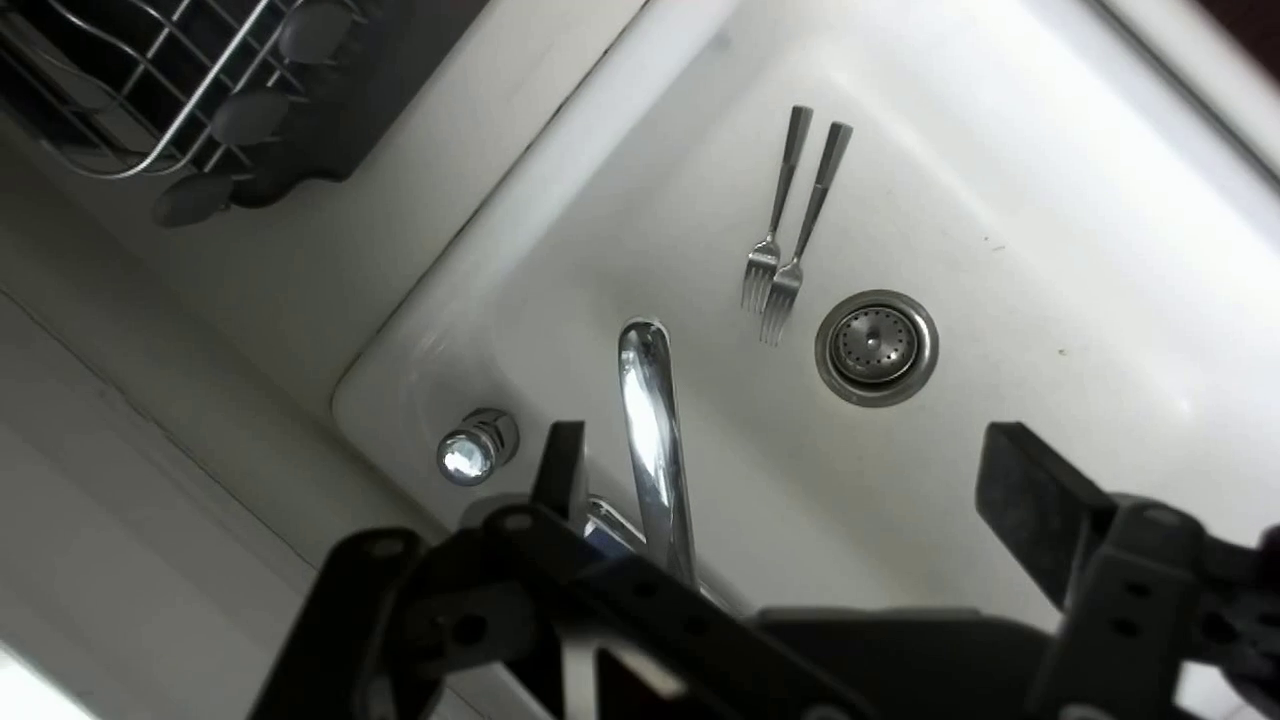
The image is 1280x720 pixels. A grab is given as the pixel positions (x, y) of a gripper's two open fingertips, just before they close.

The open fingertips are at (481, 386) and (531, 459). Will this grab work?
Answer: No

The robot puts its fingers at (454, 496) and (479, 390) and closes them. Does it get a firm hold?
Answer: Yes

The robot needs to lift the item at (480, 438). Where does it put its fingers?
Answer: [[454, 410], [503, 483]]

